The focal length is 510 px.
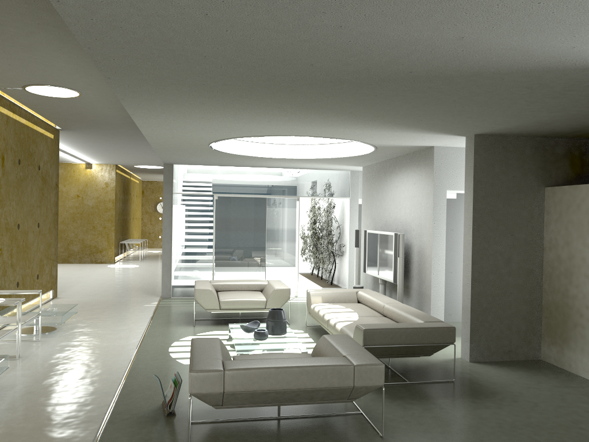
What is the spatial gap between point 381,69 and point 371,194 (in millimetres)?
6194

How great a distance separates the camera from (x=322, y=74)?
3.62m

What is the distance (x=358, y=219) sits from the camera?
11.0 m

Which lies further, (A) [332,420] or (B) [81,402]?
(B) [81,402]

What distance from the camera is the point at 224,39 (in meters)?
2.94

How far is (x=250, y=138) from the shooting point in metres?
8.49

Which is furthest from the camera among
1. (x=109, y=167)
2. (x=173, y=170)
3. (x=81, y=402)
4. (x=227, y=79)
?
(x=109, y=167)

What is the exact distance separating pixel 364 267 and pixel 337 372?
18.0ft

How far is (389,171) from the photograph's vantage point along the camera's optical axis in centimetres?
869

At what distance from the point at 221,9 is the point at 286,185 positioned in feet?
27.0

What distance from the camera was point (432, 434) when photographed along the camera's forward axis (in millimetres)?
4002

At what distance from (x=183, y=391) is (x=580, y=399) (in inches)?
149

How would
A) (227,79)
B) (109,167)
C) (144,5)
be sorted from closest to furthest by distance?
(144,5), (227,79), (109,167)

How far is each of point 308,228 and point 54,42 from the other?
8520 mm

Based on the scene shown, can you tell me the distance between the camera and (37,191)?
8770 millimetres

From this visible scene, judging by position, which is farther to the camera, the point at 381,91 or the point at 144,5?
the point at 381,91

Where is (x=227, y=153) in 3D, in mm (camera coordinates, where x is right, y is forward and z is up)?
(-1107, 8426, 1107)

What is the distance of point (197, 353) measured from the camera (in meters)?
4.10

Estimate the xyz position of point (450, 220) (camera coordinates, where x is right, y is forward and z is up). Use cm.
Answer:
(222, 729, 0)

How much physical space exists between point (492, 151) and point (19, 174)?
686 centimetres

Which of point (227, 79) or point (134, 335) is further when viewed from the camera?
point (134, 335)

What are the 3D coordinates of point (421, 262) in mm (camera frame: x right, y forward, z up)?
(1844, 7382, -604)

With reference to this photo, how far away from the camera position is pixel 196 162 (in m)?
9.82
